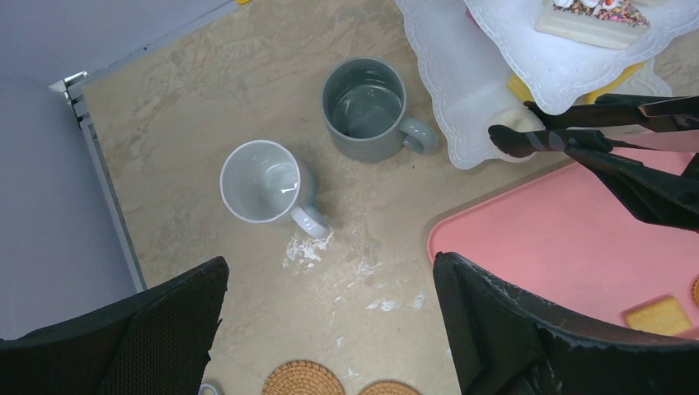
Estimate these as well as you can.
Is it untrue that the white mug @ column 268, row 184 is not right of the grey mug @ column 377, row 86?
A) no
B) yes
A
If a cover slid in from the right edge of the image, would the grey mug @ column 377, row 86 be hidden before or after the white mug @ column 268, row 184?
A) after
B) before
B
